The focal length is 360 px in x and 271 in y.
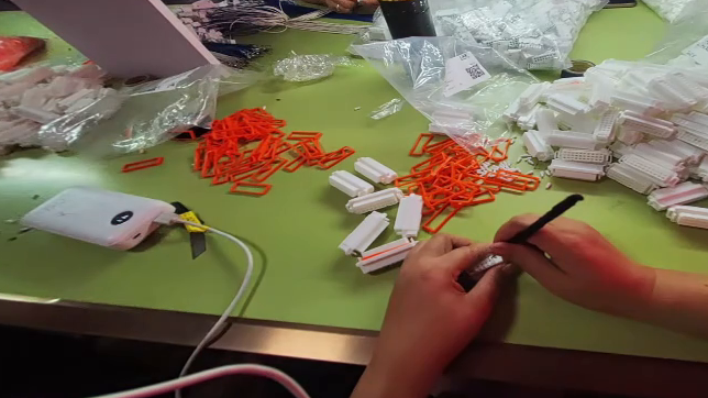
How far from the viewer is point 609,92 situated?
310mm

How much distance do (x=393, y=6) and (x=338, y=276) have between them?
16.68 inches

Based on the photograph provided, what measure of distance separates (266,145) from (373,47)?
0.230 m

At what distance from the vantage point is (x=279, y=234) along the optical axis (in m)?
0.432

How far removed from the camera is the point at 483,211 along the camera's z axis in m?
0.356

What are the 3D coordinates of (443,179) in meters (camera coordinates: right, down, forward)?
(0.095, -0.026, 0.388)

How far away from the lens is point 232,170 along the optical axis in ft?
1.734

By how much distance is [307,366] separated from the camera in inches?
14.24

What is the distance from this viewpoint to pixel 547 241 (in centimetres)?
23.4

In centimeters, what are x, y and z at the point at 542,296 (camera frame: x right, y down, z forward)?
(15.1, 10.9, 28.1)

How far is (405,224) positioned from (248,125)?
0.332 metres

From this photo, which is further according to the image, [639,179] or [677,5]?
[677,5]

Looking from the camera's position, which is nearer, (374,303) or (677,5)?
(374,303)

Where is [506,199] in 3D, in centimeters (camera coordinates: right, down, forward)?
(15.6, 0.5, 35.3)

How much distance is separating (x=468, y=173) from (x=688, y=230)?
0.228 meters

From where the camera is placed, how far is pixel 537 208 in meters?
0.337

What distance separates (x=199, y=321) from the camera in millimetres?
424

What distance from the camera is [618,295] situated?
22.2cm

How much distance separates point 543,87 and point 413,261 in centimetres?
32.4

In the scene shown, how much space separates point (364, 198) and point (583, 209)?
0.745ft
